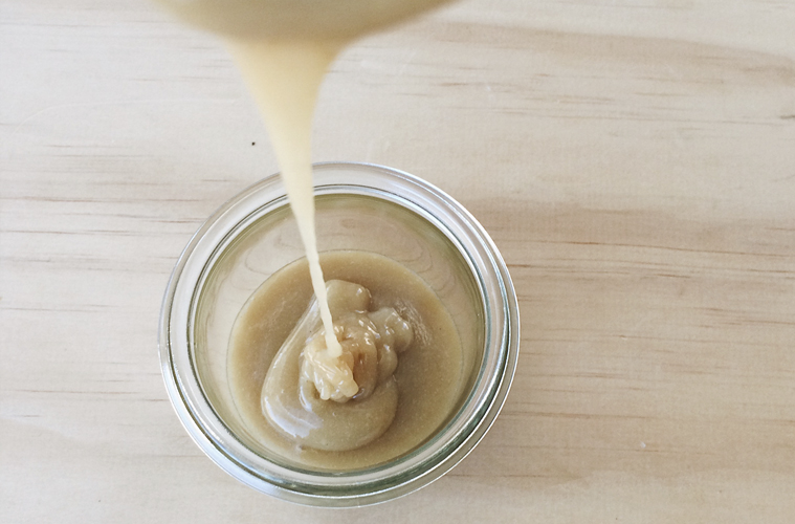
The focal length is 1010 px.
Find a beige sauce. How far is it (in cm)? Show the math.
Location: (411, 375)
Endpoints: (230, 348), (461, 369)
Size in pixels = √((461 − 230)² + (369 − 348)²) = 232 px
Actual size ≈ 6.1 cm
Distance from the camera = focal length × actual size / size in pixels = 1010 × 6.1 / 232 = 26.6 cm
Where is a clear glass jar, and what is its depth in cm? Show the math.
Location: (338, 226)
Endpoints: (162, 362), (508, 280)
Size in pixels = √((508 − 162)² + (362 − 280)²) = 356 px
Actual size ≈ 9.3 cm
Distance from the camera = focal length × actual size / size in pixels = 1010 × 9.3 / 356 = 26.4 cm
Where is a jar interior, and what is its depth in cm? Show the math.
Location: (333, 234)
Endpoints: (191, 322), (461, 248)
Size in pixels = √((461 − 191)² + (322 − 248)²) = 280 px
Actual size ≈ 7.6 cm
Distance from the camera = focal length × actual size / size in pixels = 1010 × 7.6 / 280 = 27.4 cm
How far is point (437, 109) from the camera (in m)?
0.306
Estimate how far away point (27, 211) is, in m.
0.296
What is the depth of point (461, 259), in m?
0.269
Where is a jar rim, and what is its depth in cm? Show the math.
Location: (381, 474)
Endpoints: (168, 383), (516, 301)
Size in pixels = √((516 − 168)² + (383 − 301)²) = 358 px
Actual size ≈ 9.0 cm
Distance from the camera = focal length × actual size / size in pixels = 1010 × 9.0 / 358 = 25.4 cm
